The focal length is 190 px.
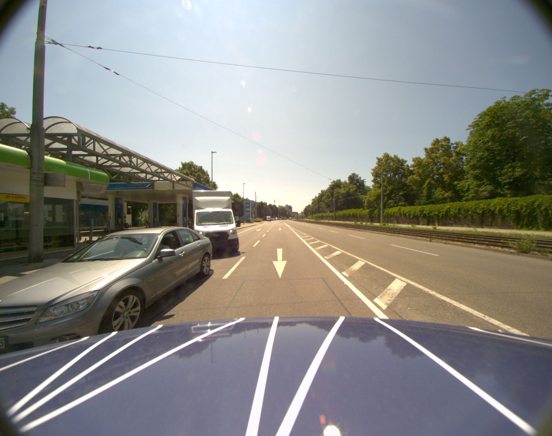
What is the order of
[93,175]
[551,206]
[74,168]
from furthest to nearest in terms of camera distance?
[551,206] → [93,175] → [74,168]

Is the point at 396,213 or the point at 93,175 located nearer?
the point at 93,175

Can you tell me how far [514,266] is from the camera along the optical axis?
640 centimetres

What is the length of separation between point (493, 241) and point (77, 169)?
23.1 meters

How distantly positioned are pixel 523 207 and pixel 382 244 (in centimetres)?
1636

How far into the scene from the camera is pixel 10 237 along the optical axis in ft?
35.5

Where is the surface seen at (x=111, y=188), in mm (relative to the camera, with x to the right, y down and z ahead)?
(-21370, -4089, 25073)

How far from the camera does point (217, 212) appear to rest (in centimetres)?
965

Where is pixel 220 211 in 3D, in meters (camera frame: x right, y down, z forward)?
(-3.04, -0.46, 10.45)

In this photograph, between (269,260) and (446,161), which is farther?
(446,161)

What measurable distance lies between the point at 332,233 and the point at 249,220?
49776 millimetres

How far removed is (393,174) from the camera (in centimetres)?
4246

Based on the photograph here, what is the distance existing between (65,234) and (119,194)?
12.8 meters

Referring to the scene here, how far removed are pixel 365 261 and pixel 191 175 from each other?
50214 mm

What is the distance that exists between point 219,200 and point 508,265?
1207 cm

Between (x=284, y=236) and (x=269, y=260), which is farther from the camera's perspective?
(x=284, y=236)

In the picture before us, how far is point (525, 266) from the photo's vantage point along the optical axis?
639 centimetres

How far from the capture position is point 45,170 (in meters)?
7.18

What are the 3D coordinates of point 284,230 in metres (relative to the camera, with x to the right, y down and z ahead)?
(0.97, 1.34, 24.02)

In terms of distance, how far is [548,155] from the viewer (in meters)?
18.2

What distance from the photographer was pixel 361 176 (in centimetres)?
7262

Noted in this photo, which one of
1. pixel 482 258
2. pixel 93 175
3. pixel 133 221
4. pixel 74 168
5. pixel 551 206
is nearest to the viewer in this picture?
pixel 482 258

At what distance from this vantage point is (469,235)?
15.4 metres
